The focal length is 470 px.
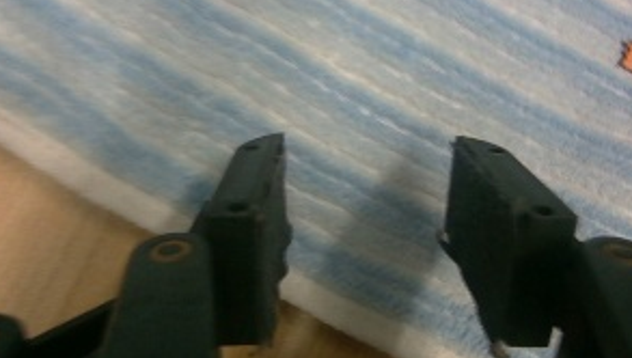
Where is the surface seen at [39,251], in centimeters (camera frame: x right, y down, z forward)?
(-7.0, 1.8, 12.1)

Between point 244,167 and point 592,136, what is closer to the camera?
point 244,167

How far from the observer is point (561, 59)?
14.7cm

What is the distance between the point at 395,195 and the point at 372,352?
45mm

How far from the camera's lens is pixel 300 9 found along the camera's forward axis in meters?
0.137

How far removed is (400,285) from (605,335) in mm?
75

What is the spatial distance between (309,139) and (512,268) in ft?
0.234

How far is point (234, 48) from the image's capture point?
5.23 inches

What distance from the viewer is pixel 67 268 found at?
12.1 centimetres

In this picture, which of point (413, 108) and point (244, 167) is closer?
point (244, 167)

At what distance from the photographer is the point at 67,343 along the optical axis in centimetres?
6.8

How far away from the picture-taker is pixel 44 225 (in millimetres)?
121

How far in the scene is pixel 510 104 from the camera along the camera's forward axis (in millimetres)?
144

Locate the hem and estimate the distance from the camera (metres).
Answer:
(145,203), 0.125 metres

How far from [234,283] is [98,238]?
62 mm

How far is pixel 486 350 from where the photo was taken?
5.36 inches

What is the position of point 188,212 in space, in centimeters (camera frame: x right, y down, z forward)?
(-3.4, 0.9, 12.6)
